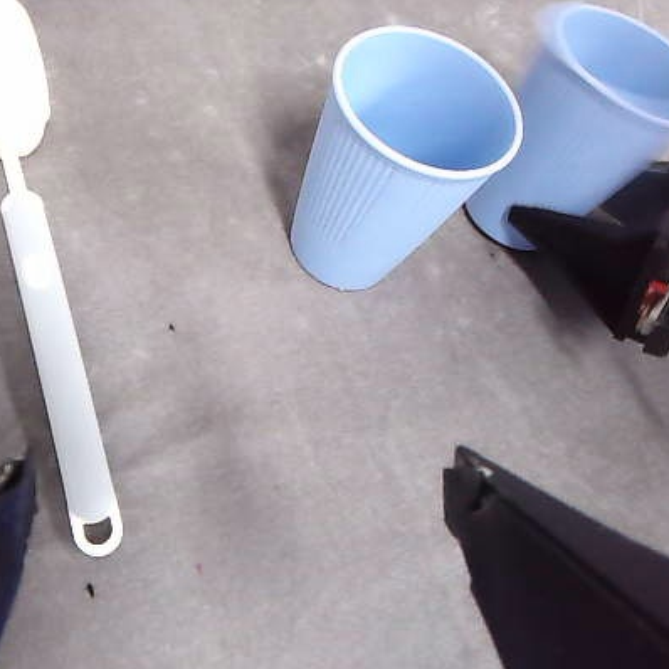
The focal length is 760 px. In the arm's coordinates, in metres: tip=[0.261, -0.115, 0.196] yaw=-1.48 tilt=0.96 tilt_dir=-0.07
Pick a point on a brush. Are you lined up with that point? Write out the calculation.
Brush: pixel (42, 338)
Where the gripper would land, going straight down: (132, 668)
Error right in the image ≈ -0.050 m
Error up in the image ≈ 0.123 m
Image right, in the arm's axes = (cos(yaw), sin(yaw)) = (cos(-1.48), sin(-1.48)) = (0.091, -0.996)
Image up, in the arm's axes = (-sin(yaw), cos(yaw)) = (0.996, 0.091)
Move = error right × image right + error up × image up = -0.050 × (0.091, -0.996) + 0.123 × (0.996, 0.091) = (0.118, 0.061) m
New position = tip + move = (0.261, -0.115) + (0.118, 0.061) = (0.379, -0.054) m
Length of the move = √(0.118² + 0.061²) = 0.133 m
Lined up (within 0.02 m)? 0.133 ≥ 0.02, so no
